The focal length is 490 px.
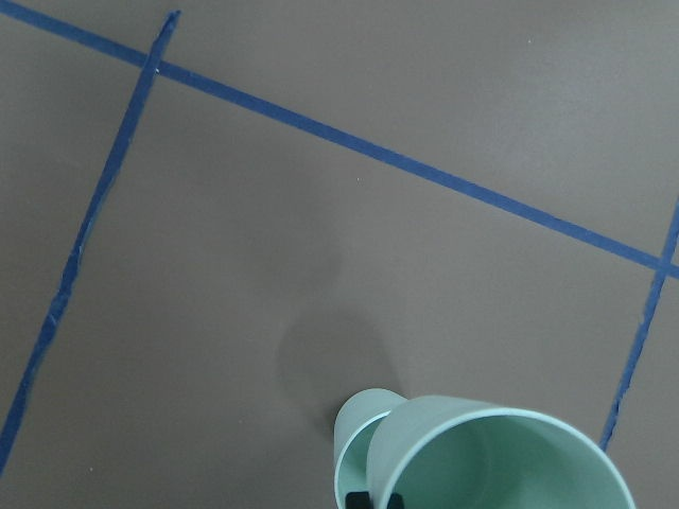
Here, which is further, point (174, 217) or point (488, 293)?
point (488, 293)

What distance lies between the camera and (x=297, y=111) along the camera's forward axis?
338mm

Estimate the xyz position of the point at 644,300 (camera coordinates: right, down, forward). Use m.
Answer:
(0.230, 0.033, 0.371)

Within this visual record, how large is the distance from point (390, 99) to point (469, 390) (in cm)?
21.5

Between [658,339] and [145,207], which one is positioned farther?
[658,339]

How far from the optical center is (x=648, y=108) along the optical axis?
37.0 centimetres

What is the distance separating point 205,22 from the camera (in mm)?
330

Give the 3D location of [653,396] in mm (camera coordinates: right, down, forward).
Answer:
(238, 106, 372)

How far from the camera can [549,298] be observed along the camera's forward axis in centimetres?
36.1

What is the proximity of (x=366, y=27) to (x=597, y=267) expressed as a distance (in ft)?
0.796

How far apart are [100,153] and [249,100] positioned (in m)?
0.104

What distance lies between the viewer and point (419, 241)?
34.9 centimetres

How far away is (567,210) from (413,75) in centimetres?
15.0

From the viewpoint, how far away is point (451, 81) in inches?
13.81

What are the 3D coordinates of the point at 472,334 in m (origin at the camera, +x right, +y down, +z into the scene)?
(0.096, 0.056, 0.354)

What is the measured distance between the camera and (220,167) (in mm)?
332

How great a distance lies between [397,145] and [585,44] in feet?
0.535

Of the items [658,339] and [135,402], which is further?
[658,339]

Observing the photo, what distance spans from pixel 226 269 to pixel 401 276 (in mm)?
121

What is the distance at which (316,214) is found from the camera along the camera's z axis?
34.0 centimetres

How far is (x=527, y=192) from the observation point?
1.177ft
